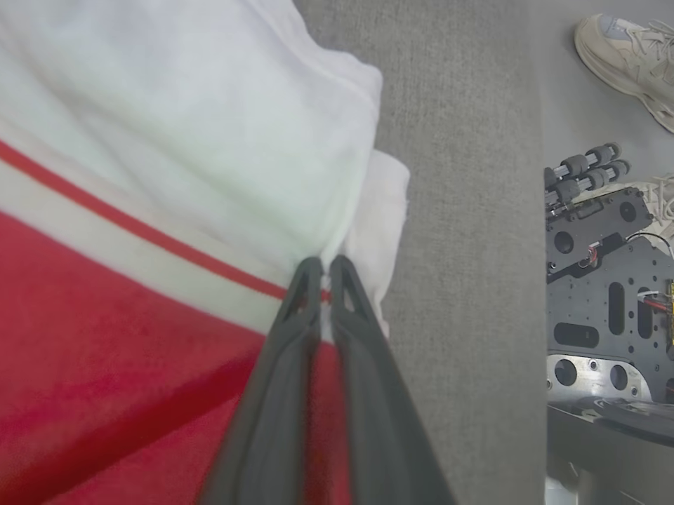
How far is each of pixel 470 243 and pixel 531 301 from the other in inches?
1.45

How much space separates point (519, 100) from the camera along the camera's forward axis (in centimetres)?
15.1

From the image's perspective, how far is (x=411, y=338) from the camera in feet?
0.389

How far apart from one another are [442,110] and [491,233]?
54 millimetres

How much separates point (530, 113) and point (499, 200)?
0.164ft

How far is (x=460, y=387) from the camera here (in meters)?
0.123

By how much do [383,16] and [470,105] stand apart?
52 millimetres

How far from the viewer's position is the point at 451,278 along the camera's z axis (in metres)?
0.128

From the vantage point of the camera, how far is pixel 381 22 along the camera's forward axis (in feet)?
0.443

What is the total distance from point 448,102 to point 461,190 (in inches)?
1.52

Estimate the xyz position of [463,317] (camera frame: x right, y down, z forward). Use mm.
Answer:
(47, 24, 127)

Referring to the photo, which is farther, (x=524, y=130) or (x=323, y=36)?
(x=524, y=130)

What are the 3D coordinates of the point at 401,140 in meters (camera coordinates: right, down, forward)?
(0.025, -0.043, 0.130)

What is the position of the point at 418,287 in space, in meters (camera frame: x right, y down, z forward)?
(0.029, 0.012, 0.122)

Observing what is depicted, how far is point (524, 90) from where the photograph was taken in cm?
15.3

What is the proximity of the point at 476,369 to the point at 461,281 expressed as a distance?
0.033 meters

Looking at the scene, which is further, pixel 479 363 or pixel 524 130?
pixel 524 130

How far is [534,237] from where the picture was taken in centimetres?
14.4

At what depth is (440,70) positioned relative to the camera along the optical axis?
0.460 feet

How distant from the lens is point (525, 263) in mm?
140
